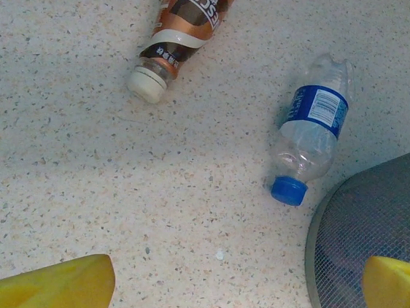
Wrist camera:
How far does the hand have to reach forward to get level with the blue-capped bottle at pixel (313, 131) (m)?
0.179 metres
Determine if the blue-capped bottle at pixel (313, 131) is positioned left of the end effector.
no
